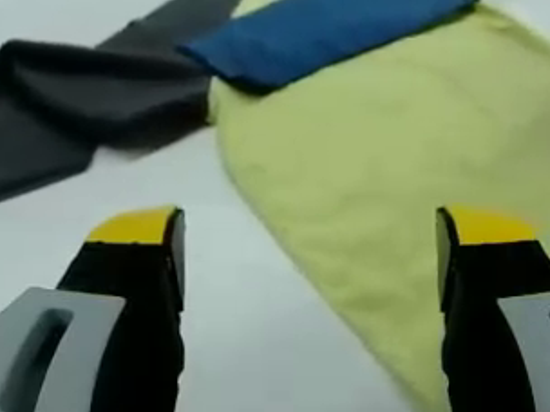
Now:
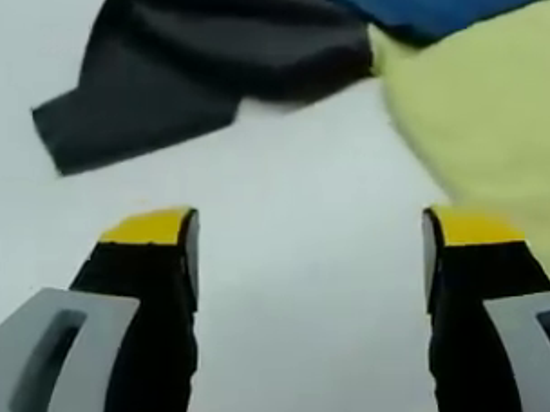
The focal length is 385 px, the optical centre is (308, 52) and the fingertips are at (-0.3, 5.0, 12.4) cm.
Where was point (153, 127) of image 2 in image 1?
[26, 172]
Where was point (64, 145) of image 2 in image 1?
out of view
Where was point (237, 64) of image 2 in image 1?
[89, 119]
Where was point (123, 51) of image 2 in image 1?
[7, 107]
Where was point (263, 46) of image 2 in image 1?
[114, 102]
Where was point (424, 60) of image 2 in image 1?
[263, 107]
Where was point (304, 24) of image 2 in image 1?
[154, 80]
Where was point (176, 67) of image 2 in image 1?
[46, 121]
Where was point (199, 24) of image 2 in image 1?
[66, 83]
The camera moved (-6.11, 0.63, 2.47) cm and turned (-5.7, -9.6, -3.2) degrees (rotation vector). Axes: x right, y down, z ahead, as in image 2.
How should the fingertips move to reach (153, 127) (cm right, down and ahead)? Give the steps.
Same point in image 1: (26, 172)
Lens distortion: too large to triangulate
Depth ≈ 18.5 cm
Right of the camera ≈ -8.0 cm
Down from the camera ≈ 3.9 cm
From the fingertips = (right, down, depth) − fingertips = (-8.0, 3.9, 18.5) − (-0.3, 5.0, 12.4) = (-7.7, -1.1, 6.1) cm
Is that point where the fingertips would close? no
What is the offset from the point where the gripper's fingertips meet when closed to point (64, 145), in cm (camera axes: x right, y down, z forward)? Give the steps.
Same point in image 1: out of view, so can't triangulate
Depth ≈ 17.0 cm
Right of the camera ≈ -13.0 cm
Down from the camera ≈ 4.9 cm
From the fingertips = (right, down, depth) − fingertips = (-13.0, 4.9, 17.0) − (-0.3, 5.0, 12.4) = (-12.7, -0.1, 4.6) cm
Is that point where the fingertips would close? no
